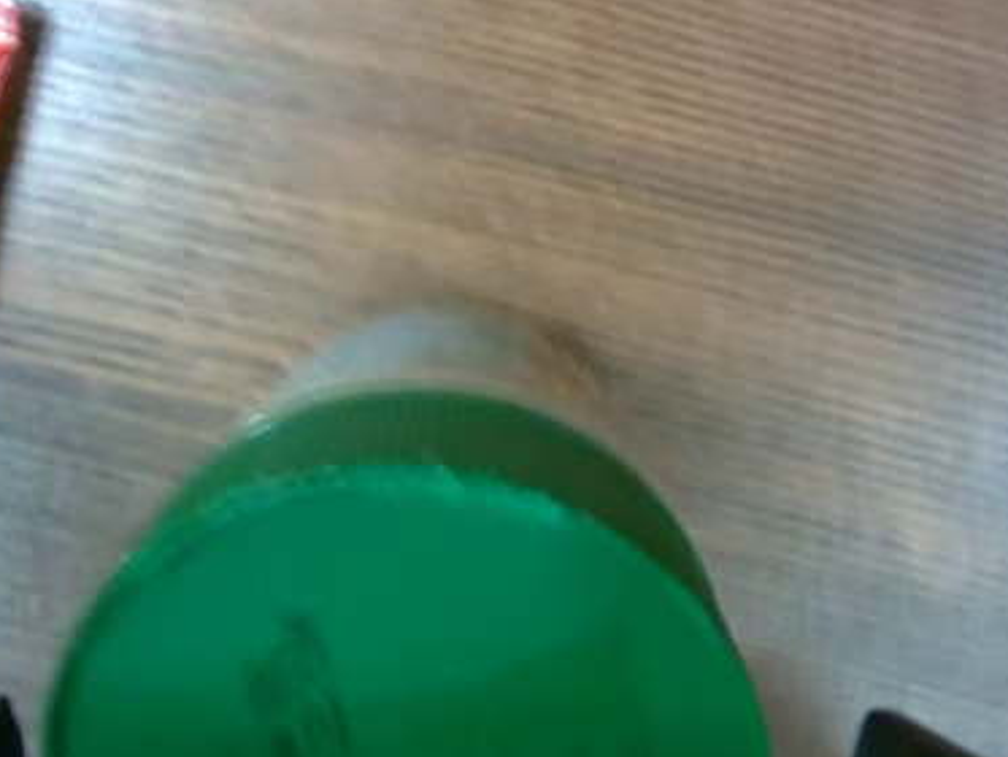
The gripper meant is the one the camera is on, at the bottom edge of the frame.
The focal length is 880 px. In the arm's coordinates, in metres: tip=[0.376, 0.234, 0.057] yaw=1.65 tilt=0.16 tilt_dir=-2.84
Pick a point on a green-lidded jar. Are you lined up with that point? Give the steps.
Green-lidded jar: at (404, 717)
Spot straight below the gripper: (432, 752)
Gap right in the image ≈ -0.002 m
Gap up in the image ≈ 0.016 m
Image right, in the arm's axes = (cos(yaw), sin(yaw)) = (cos(1.65), sin(1.65)) = (-0.079, 0.997)
Image up, in the arm's axes = (-sin(yaw), cos(yaw)) = (-0.997, -0.079)
Move = gap right × image right + gap up × image up = -0.002 × (-0.079, 0.997) + 0.016 × (-0.997, -0.079) = (-0.016, -0.003) m
Target = tip + move = (0.376, 0.234) + (-0.016, -0.003) = (0.360, 0.231) m
Length of the move = √((-0.016)² + (-0.003)²) = 0.016 m
Lined up (within 0.02 m)? 0.016 < 0.02, so yes
